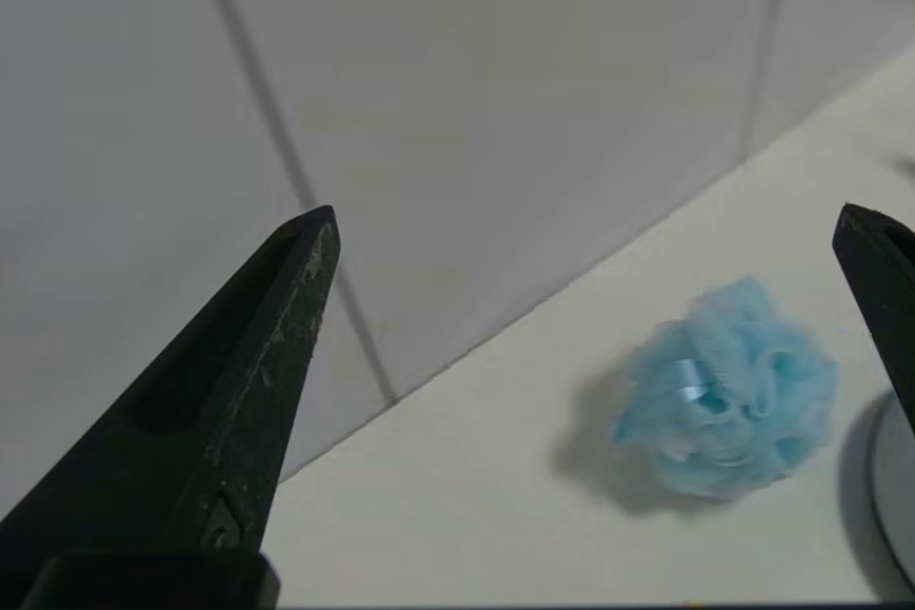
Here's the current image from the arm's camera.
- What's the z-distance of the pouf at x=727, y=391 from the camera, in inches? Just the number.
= 15.4
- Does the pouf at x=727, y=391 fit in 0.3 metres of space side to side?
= Yes
